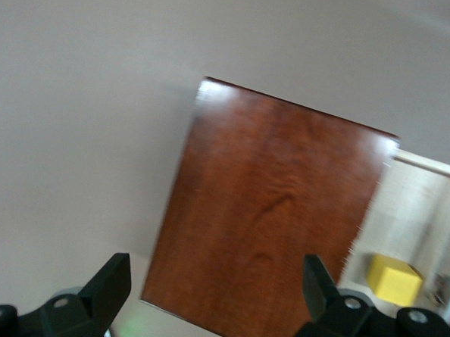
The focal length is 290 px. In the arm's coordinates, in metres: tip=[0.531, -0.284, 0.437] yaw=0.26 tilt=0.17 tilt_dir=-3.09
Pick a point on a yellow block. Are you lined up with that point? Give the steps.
Yellow block: at (393, 280)
Where the gripper would land: (256, 195)
Offset right in the picture ≈ 0.190 m
Offset up in the picture ≈ -0.130 m
Picture right, in the arm's axes = (cos(yaw), sin(yaw)) = (cos(0.26), sin(0.26)) = (0.966, 0.257)
Picture up, in the arm's axes = (-sin(yaw), cos(yaw)) = (-0.257, 0.966)
Move = offset right × picture right + offset up × picture up = 0.190 × (0.966, 0.257) + (-0.130) × (-0.257, 0.966) = (0.217, -0.077) m
Target = tip + move = (0.531, -0.284) + (0.217, -0.077) = (0.748, -0.361) m
Length of the move = √(0.217² + (-0.077)²) = 0.230 m
Lined up (within 0.02 m)? 0.230 ≥ 0.02, so no
